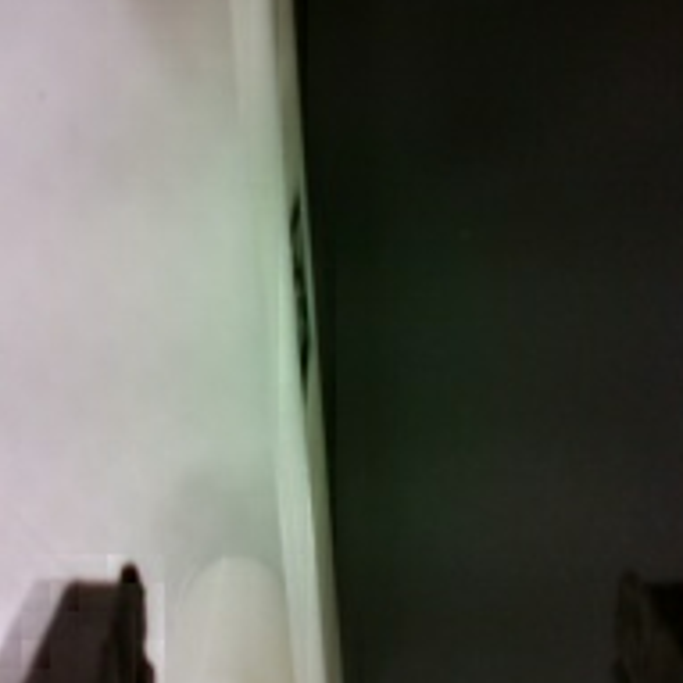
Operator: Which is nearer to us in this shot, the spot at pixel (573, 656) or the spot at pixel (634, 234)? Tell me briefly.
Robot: The spot at pixel (634, 234) is closest.
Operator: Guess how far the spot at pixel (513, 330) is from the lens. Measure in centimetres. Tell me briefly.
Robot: Roughly 13.2 cm from the viewpoint.
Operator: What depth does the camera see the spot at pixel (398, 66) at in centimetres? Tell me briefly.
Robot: That's 11.9 cm.
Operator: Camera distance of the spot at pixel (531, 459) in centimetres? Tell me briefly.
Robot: Estimated at 13.9 cm.
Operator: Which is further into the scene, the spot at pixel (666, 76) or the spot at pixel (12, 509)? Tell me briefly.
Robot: The spot at pixel (12, 509) is the more distant one.
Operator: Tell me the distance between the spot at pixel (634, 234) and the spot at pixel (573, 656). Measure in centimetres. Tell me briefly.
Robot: About 6.6 cm.
